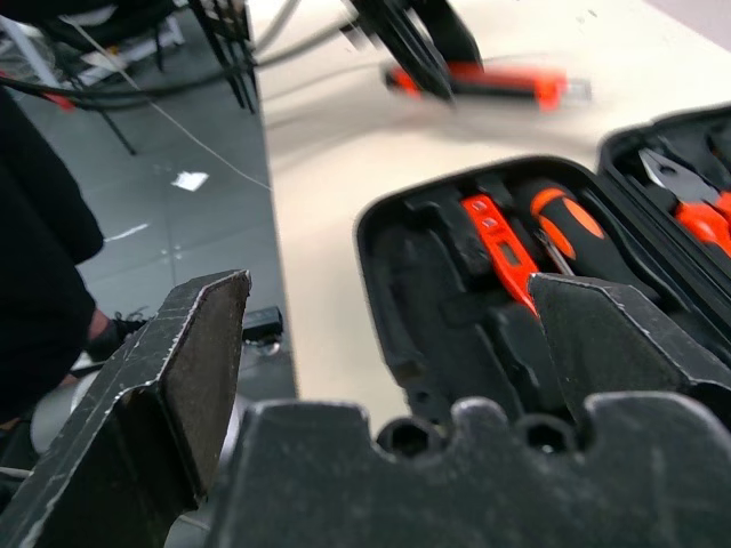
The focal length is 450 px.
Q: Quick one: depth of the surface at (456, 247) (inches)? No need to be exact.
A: 10
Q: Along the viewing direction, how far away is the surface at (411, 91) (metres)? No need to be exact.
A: 0.33
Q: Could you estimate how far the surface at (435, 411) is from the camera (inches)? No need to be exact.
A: 7
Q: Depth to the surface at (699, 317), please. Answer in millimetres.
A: 193
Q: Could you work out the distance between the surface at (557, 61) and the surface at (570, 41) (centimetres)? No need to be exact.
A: 4
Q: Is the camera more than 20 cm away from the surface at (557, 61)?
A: yes
